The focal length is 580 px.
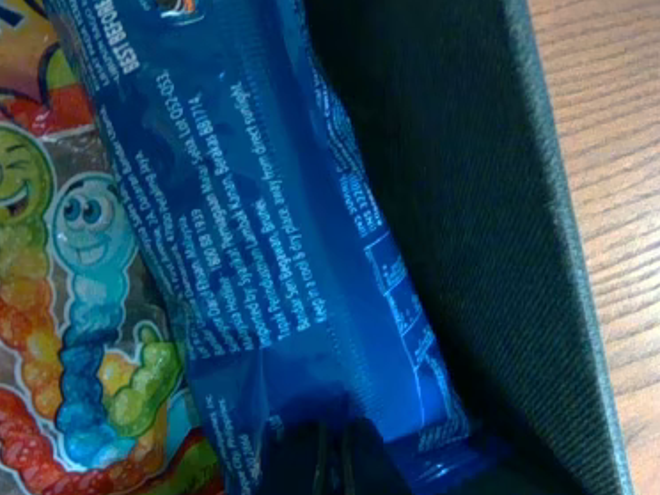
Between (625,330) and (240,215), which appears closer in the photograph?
(240,215)

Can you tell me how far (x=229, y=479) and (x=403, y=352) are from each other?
3.7 centimetres

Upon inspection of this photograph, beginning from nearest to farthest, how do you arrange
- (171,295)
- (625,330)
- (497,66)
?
(497,66)
(171,295)
(625,330)

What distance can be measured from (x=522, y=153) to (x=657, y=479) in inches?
7.08

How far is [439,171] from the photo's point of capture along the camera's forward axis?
0.321 ft

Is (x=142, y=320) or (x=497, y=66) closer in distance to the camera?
(x=497, y=66)

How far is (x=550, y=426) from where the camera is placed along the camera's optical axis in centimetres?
9.6

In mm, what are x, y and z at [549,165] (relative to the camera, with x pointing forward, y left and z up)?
(76, -29, 11)

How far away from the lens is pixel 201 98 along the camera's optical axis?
83 millimetres

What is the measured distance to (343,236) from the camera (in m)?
0.091

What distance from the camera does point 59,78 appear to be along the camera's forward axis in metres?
0.105

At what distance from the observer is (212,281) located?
0.293ft

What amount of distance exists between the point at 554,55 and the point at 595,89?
18 mm

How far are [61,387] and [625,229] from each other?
16.5cm

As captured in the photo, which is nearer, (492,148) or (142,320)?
(492,148)

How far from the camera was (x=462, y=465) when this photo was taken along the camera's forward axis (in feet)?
0.344

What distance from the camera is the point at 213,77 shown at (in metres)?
0.083

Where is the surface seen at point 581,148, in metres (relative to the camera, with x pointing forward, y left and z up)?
(0.172, -0.075, 0.030)

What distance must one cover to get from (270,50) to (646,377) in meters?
0.175

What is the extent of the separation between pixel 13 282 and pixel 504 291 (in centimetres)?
8.7

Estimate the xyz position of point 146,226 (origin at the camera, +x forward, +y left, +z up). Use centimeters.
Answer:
(9.3, 3.0, 0.3)

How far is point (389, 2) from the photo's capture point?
0.095 metres

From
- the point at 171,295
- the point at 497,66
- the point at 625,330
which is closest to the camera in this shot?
the point at 497,66
